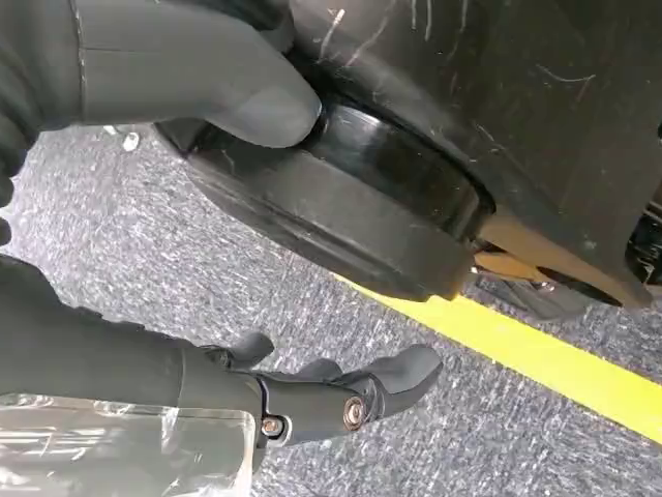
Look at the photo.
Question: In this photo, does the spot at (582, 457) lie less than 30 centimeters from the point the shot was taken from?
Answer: No

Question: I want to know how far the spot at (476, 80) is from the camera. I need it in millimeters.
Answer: 112 millimeters

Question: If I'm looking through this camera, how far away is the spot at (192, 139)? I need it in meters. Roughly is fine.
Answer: 0.12 meters

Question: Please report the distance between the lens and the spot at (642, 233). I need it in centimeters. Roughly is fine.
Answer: 20 centimeters

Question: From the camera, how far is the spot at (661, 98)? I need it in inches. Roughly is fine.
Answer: 6 inches

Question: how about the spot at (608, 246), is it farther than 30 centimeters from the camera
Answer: No

